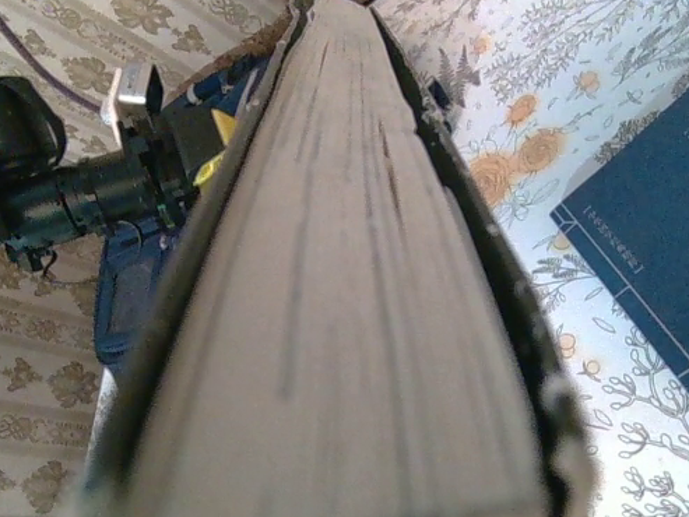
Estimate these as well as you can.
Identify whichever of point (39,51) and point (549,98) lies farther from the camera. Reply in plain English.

Point (39,51) sits farther back.

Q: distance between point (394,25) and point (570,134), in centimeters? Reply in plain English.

Estimated: 24.6 cm.

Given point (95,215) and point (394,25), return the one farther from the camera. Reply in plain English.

It's point (394,25).

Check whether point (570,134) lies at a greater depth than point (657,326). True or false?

true

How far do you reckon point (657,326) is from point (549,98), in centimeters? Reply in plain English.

17.1 cm

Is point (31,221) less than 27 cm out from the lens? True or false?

false

